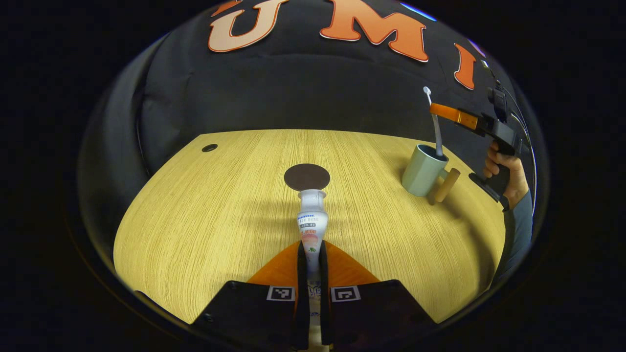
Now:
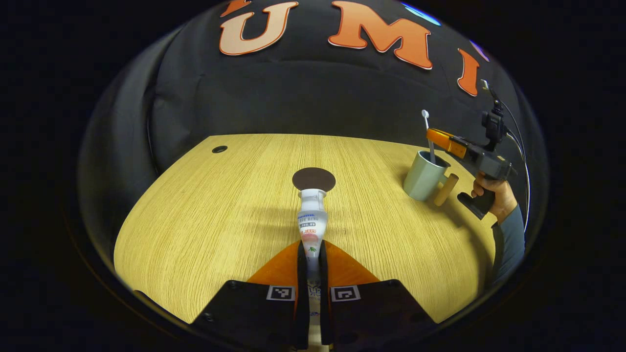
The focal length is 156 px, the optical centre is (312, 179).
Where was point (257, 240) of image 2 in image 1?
[248, 243]
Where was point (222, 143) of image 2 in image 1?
[212, 141]
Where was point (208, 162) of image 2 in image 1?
[198, 161]
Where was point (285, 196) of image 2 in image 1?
[277, 195]
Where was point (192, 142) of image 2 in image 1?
[183, 142]
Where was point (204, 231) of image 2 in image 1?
[194, 236]
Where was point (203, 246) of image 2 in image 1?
[193, 251]
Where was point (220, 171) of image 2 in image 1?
[209, 171]
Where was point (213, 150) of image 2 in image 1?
[203, 149]
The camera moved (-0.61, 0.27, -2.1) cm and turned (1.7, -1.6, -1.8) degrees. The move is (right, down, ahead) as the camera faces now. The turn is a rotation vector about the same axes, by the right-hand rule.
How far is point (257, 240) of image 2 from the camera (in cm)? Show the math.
Same point in image 1: (248, 243)
Lens distortion: too large to triangulate
Estimated depth ≈ 22.2 cm
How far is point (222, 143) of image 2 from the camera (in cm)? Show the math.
Same point in image 1: (212, 141)
Lens distortion: too large to triangulate
Estimated depth ≈ 52.5 cm
